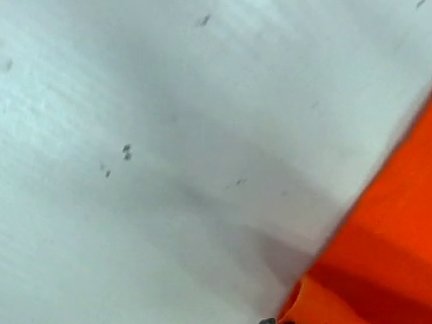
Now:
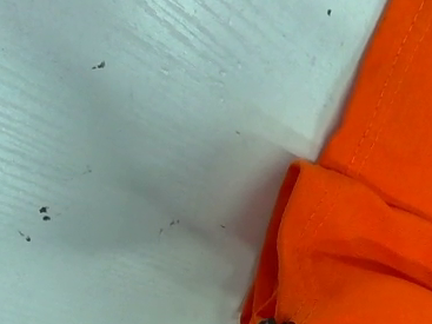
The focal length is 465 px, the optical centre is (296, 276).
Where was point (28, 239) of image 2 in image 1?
[107, 175]
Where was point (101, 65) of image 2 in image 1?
[205, 20]
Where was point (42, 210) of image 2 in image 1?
[126, 149]
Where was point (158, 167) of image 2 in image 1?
[237, 126]
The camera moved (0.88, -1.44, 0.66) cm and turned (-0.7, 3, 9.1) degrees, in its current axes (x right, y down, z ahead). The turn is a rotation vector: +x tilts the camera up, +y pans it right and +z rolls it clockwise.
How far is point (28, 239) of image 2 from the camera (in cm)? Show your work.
In image 1: (107, 175)
Lens distortion: small
With the camera's turn undone = (107, 175) rotated by (0.7, -3, -9.1) degrees = (63, 201)
Disparity in y = 201 - 239 = -38 px
Pixels from centre = 201 - 276 = -75 px
Depth = (focal length * move down - pixels from centre * move ahead) / disparity = (465 * (-1.44) - (-75) * 0.66) / (-38) = (-669.6 - (-49.5)) / (-38) = -620.1 / (-38) = 16.3 cm
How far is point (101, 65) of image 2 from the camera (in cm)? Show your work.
In image 1: (205, 20)
Lens distortion: small
With the camera's turn undone = (205, 20) rotated by (0.7, -3, -9.1) degrees = (138, 29)
Disparity in x = 138 - 101 = 37 px
Pixels from centre = 138 - 296 = -158 px
Depth = (focal length * move right - pixels from centre * move ahead) / disparity = (465 * 0.88 - (-158) * 0.66) / 37 = (409.2 - (-104.28)) / 37 = 513.48 / 37 = 13.9 cm
